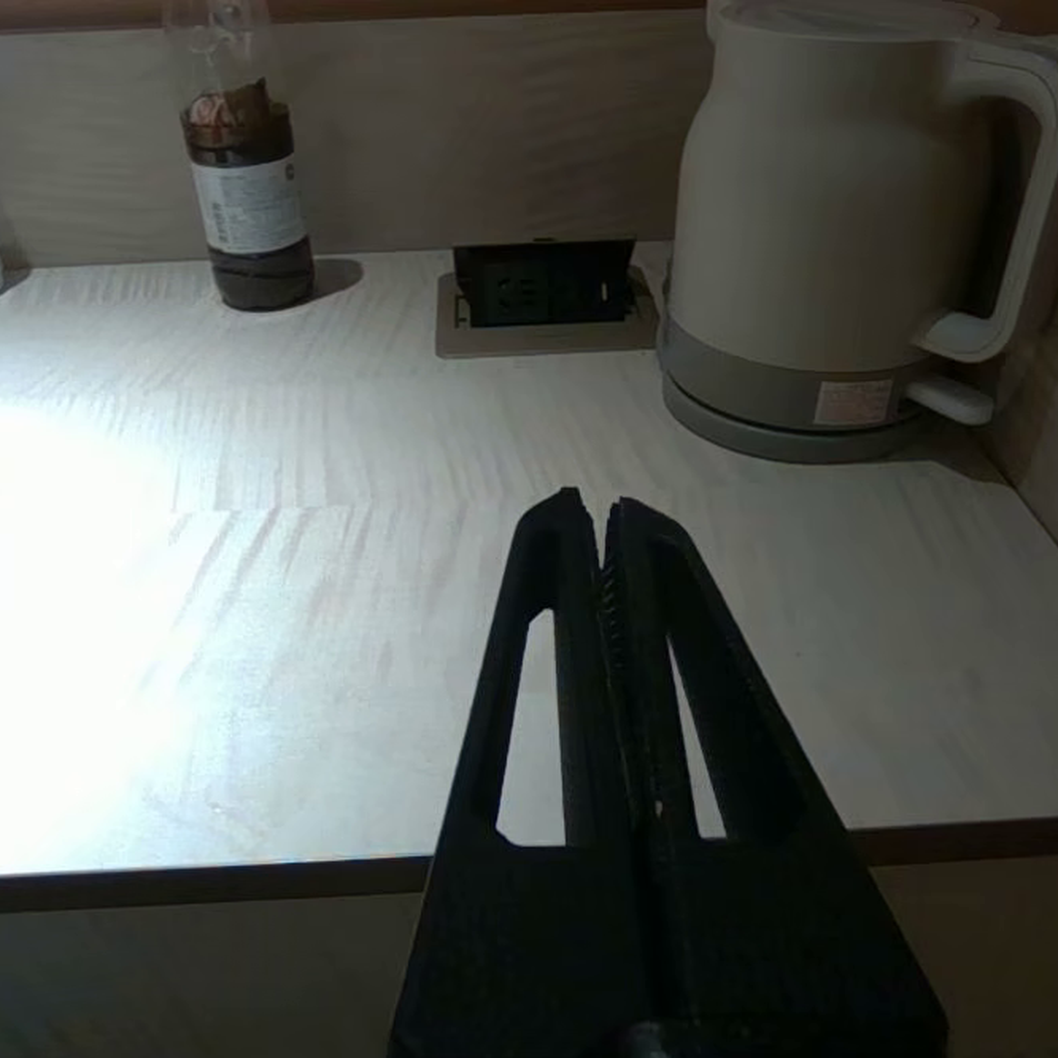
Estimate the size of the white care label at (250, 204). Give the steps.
Actual size ≈ 5.9 cm
Opposite edges: (202, 213), (298, 197)
Size in pixels = √((298 − 202)² + (213 − 197)²) = 97 px
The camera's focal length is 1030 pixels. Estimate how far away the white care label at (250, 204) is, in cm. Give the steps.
Depth = focal length × actual size / size in pixels = 1030 × 5.9 / 97 = 62.6 cm
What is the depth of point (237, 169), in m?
0.605
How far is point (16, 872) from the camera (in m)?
0.322
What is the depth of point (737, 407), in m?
0.496
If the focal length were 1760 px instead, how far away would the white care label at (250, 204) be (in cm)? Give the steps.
Depth = focal length × actual size / size in pixels = 1760 × 5.9 / 97 = 107.1 cm
